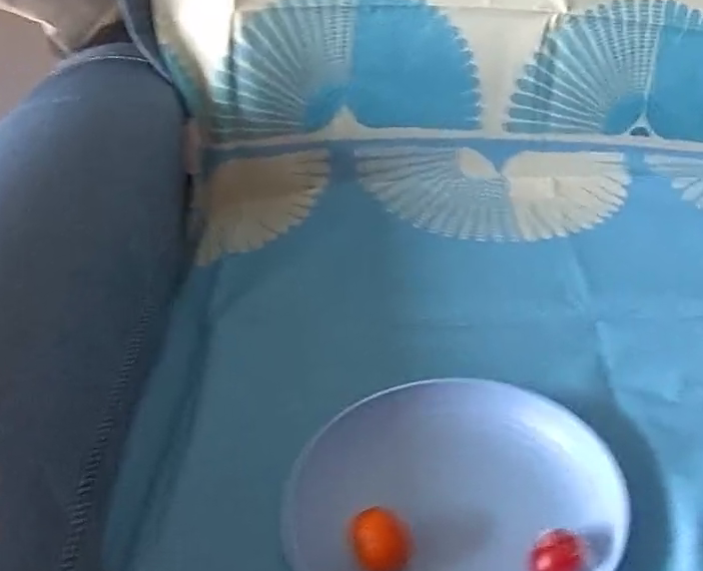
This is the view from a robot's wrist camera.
Report the depth value at the plate seen at (341, 467).
approx. 42.9 centimeters

Report the depth value at the orange fruit seen at (379, 539).
approx. 36.8 centimeters

Report the depth value at the spot at (466, 72).
approx. 68.7 centimeters

Report the depth value at the spot at (87, 125).
approx. 57.8 centimeters

